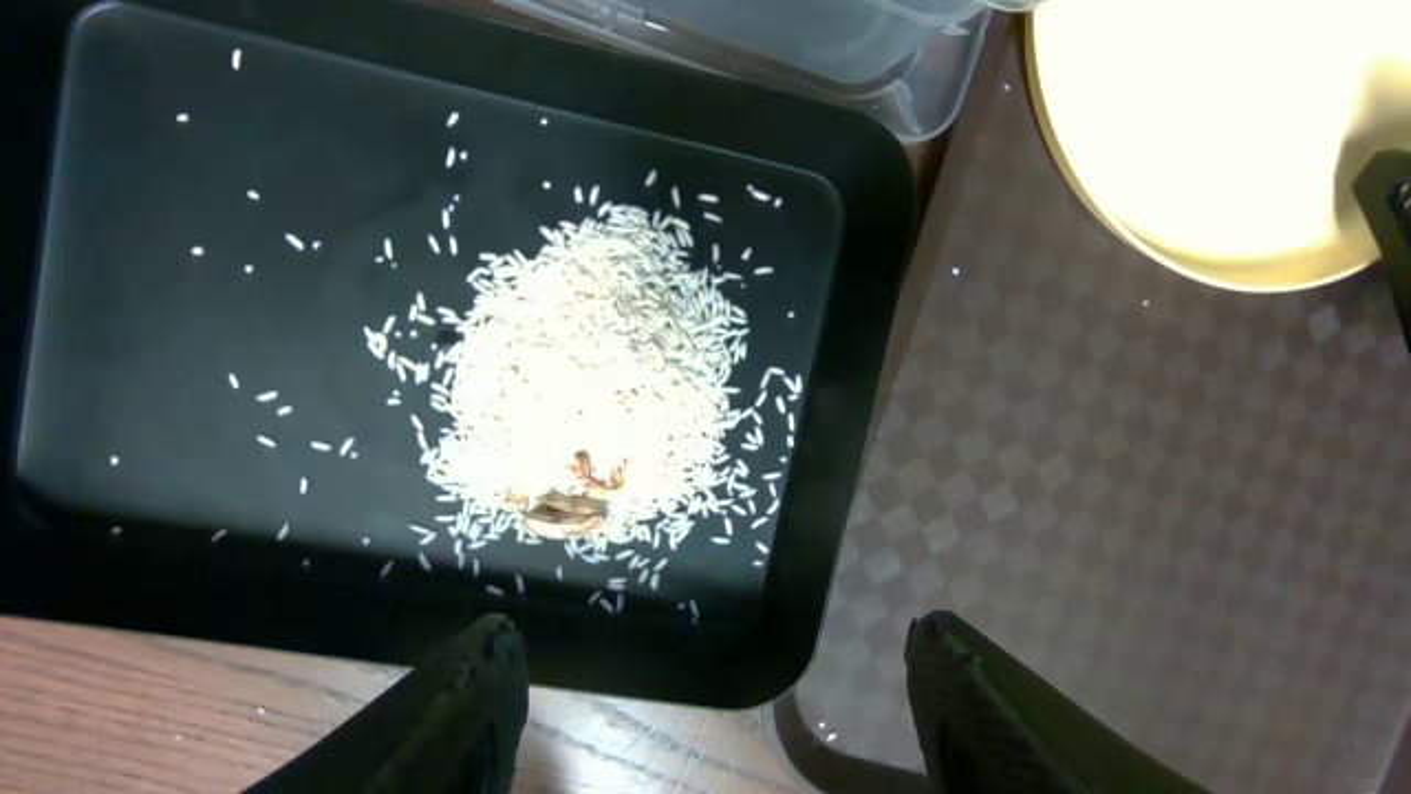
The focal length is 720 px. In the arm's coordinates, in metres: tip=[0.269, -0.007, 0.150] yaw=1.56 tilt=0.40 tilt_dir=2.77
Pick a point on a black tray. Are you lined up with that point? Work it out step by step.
Black tray: pixel (316, 131)
Going straight down, the gripper lands at: (643, 458)
Gap right in the picture ~ -0.102 m
Gap up in the picture ~ 0.105 m
Picture right, in the arm's axes = (cos(yaw), sin(yaw)) = (cos(1.56), sin(1.56)) = (0.011, 1.000)
Picture up, in the arm's axes = (-sin(yaw), cos(yaw)) = (-1.000, 0.011)
Move = gap right * picture right + gap up * picture up = -0.102 * (0.011, 1.000) + 0.105 * (-1.000, 0.011) = (-0.106, -0.101) m
New position = tip + move = (0.269, -0.007) + (-0.106, -0.101) = (0.163, -0.108) m
Length of the move = sqrt((-0.106)**2 + (-0.101)**2) = 0.146 m
Lined up (within 0.02 m)? 0.146 >= 0.02, so no
